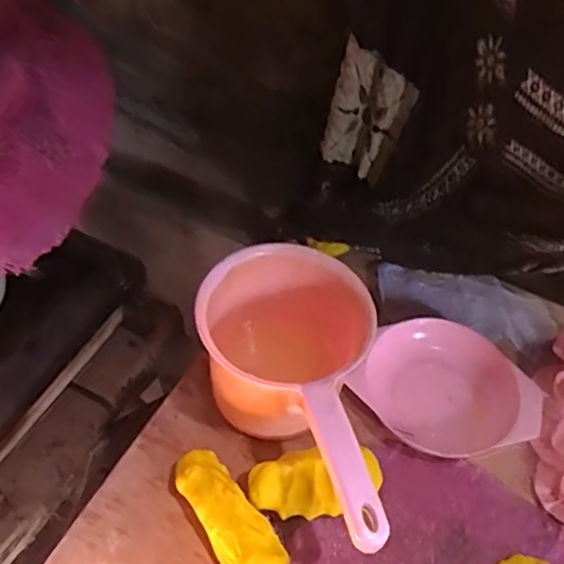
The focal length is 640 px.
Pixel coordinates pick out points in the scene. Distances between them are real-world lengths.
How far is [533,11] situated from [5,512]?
0.755m

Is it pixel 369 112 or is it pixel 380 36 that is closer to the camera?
pixel 380 36

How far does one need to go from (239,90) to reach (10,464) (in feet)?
1.894

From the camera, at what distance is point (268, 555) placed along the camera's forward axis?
456mm

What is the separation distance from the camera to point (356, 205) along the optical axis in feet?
2.520

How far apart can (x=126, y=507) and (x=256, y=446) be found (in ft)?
0.401

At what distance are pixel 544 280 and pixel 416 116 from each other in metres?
0.322

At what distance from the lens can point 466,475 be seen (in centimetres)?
56.4

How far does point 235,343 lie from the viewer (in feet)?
1.889

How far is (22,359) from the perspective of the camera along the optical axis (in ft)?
2.236

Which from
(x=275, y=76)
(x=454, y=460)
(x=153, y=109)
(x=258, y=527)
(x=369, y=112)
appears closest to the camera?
(x=258, y=527)

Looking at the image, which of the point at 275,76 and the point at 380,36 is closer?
the point at 380,36

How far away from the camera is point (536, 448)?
572mm

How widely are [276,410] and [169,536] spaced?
137mm

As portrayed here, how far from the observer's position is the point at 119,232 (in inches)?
40.17

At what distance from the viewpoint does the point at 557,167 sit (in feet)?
2.036

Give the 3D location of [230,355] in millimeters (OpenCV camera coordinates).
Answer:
(-46, 69, 580)

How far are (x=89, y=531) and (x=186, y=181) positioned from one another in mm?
607

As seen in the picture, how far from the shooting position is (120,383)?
33.30 inches

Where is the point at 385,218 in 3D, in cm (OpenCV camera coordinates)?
(11.7, -6.7, 73.6)

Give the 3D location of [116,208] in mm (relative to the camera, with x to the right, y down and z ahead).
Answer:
(-257, -107, 1041)

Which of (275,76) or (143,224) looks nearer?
(275,76)

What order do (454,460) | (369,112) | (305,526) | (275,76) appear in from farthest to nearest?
(275,76), (369,112), (454,460), (305,526)
